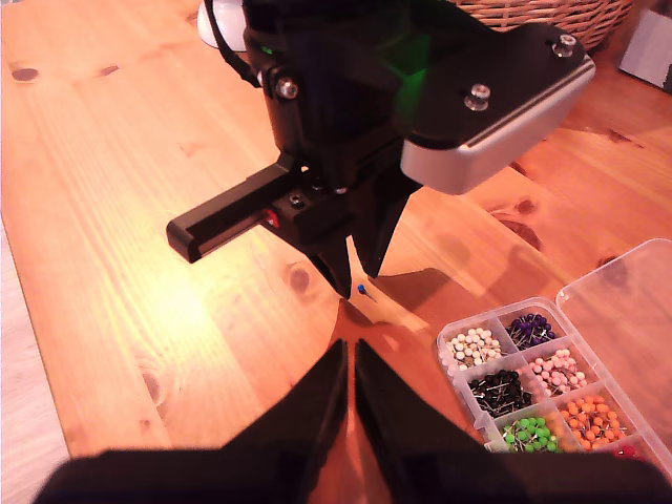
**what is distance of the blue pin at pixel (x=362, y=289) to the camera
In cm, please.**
It's about 28.0 centimetres away.

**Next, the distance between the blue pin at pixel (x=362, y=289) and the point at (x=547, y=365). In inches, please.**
That's roughly 4.2 inches.

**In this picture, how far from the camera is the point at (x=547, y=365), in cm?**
Depth: 23.5 centimetres.

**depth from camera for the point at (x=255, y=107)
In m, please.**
0.416 metres or so.

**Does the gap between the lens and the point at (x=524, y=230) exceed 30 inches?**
no

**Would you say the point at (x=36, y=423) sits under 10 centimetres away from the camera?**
no

